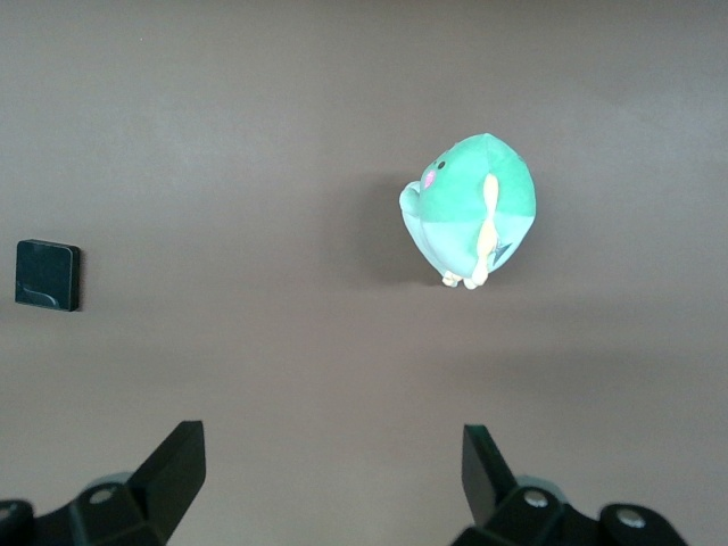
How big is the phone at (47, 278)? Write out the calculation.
Physical size ≈ 8.4 cm
Endpoints: (46, 308), (49, 243)
Size in pixels = √((49 - 46)² + (308 - 243)²) = 65 px
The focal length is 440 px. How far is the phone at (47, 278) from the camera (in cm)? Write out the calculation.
Depth = focal length · physical size / size in pixels = 440 · 8.4 / 65 = 56.9 cm
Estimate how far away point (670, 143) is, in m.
0.521
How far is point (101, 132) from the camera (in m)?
0.540
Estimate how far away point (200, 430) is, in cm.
15.4
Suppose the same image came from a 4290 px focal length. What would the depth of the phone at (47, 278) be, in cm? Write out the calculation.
Depth = focal length · physical size / size in pixels = 4290 · 8.4 / 65 = 554.4 cm
